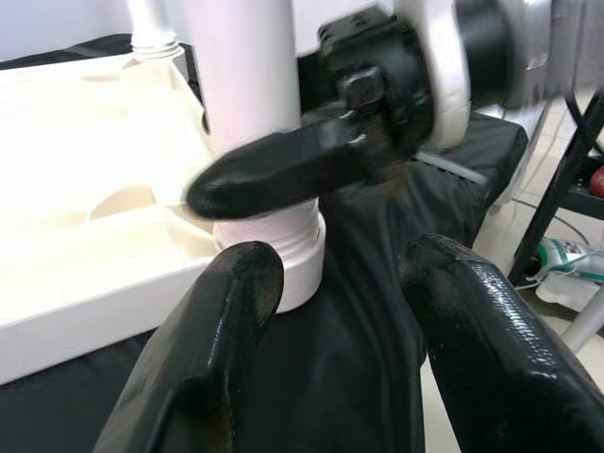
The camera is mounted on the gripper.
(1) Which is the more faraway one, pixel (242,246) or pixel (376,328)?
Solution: pixel (376,328)
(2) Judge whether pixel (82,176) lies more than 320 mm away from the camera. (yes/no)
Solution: no
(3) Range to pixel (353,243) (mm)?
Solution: ~228 mm
